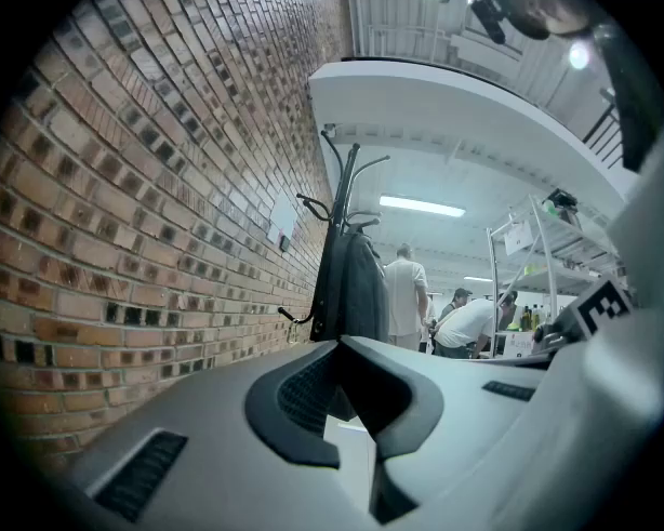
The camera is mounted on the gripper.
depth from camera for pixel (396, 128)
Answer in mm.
The depth is 1349 mm.
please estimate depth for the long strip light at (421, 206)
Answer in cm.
I'd estimate 186.9 cm.
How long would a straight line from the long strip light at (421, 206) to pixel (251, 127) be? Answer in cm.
It's about 202.0 cm.
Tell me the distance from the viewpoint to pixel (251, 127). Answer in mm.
Its depth is about 531 mm.
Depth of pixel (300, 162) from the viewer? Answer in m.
That's 1.034 m.
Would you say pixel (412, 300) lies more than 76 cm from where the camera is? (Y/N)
Y
